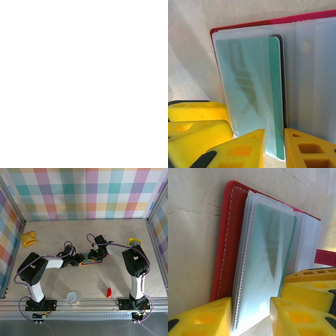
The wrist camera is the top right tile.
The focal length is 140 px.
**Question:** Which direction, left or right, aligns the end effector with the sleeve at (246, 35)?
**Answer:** left

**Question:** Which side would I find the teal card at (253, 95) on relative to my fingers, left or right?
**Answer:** left

